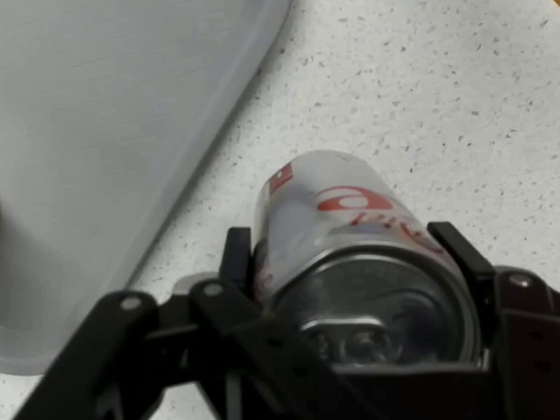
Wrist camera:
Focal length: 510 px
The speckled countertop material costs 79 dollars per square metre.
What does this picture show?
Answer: A black gripper is around a silver can with red lettering, next to a grey tray on a speckled white surface.
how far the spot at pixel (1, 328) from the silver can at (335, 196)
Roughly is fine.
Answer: 248 mm
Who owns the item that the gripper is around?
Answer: I can't tell from the photo who owns it.
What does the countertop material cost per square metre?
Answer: 79 dollars
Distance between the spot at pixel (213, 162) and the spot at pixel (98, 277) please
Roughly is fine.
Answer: 97 mm
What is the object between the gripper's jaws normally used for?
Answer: It is normally used to hold a drink.
